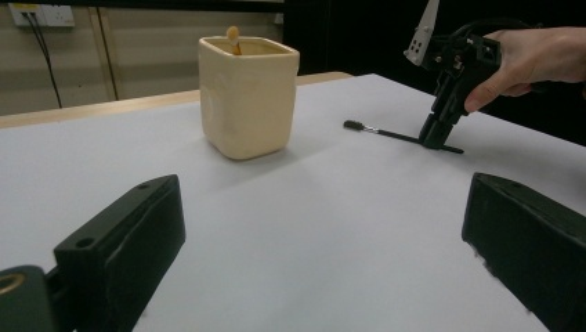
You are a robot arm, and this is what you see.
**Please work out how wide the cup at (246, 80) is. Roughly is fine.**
~10cm.

